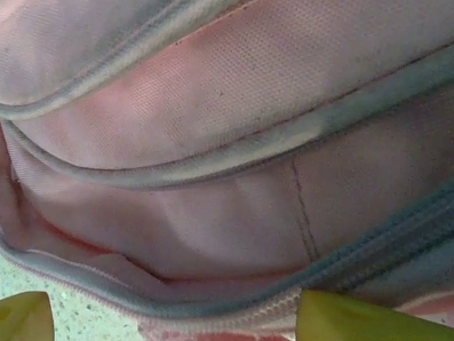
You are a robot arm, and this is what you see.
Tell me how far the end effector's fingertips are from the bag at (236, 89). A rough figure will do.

~5 cm

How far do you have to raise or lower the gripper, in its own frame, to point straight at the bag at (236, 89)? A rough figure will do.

up: 4 cm

